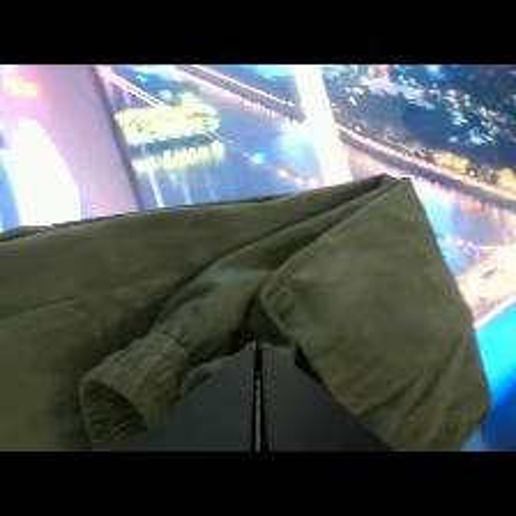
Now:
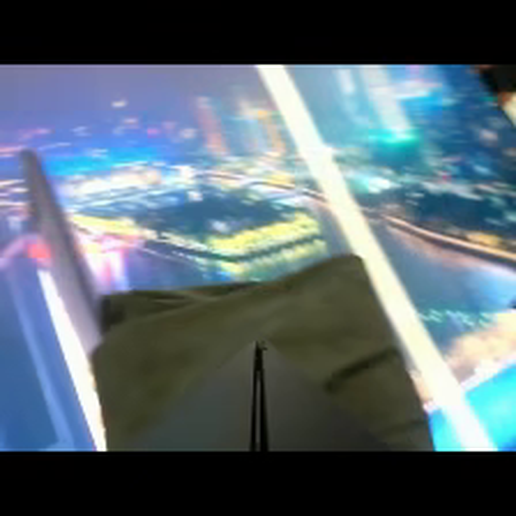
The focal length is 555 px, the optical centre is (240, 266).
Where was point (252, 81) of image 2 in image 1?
out of view
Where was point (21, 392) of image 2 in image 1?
out of view
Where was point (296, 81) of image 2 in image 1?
out of view
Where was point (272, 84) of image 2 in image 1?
out of view
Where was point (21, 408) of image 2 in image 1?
out of view
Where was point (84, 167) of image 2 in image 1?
out of view
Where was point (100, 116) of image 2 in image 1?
out of view
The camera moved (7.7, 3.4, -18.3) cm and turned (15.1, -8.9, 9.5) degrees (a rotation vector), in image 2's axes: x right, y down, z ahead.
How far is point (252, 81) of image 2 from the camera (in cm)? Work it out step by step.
Same point in image 1: out of view, so can't triangulate
Depth by eye ~ 86.5 cm
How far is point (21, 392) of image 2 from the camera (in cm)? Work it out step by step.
Same point in image 1: out of view, so can't triangulate
Depth by eye ~ 54.3 cm
